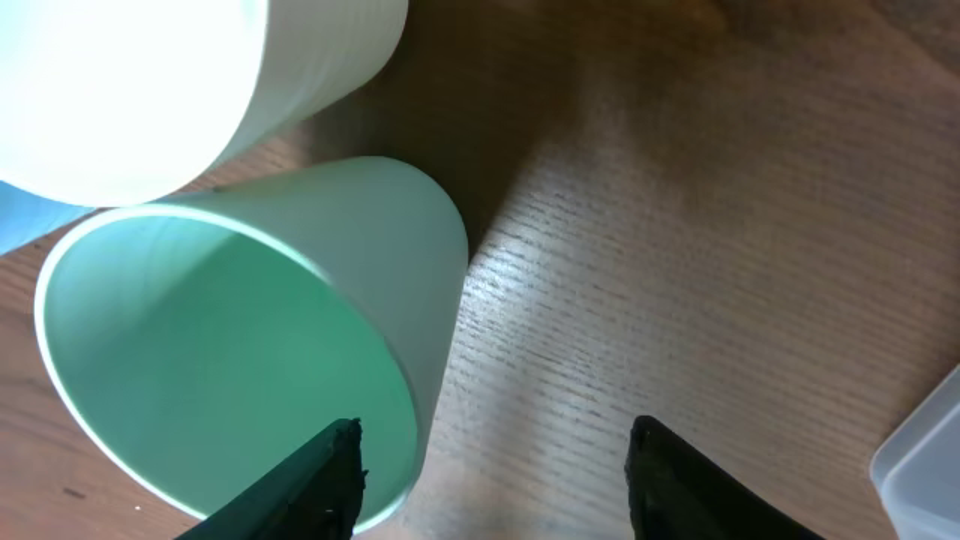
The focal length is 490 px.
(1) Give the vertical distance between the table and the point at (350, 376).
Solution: 41 millimetres
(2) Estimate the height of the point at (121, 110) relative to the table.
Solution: 79 millimetres
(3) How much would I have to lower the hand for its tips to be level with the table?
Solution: 74 millimetres
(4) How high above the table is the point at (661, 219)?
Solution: 0 millimetres
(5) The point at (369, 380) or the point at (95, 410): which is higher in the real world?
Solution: the point at (95, 410)
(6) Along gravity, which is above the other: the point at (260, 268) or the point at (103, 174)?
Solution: the point at (103, 174)
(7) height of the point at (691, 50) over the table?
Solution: 0 millimetres
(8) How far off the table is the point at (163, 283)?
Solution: 60 millimetres
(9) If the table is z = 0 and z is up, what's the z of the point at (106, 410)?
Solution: 82 millimetres
